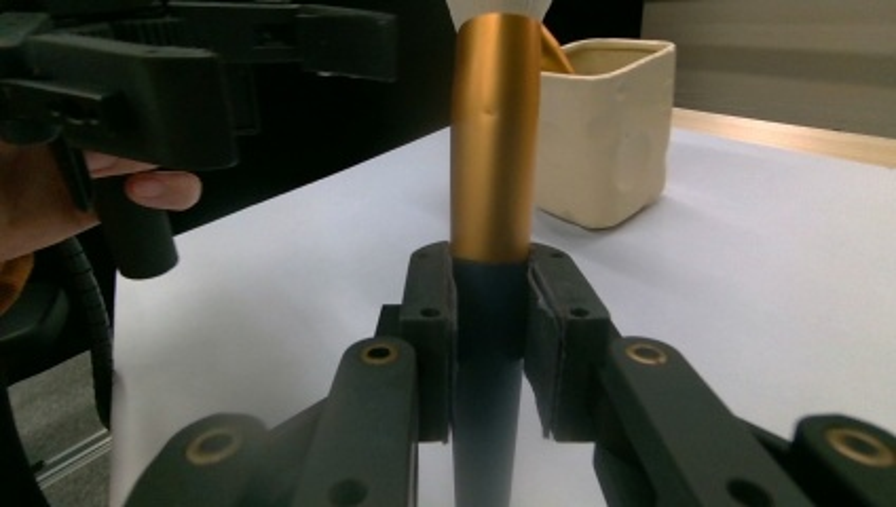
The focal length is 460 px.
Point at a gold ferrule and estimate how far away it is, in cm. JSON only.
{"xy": [499, 39], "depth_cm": 7.4}
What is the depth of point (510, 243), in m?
0.081
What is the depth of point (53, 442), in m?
1.173
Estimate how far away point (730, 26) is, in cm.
128.6
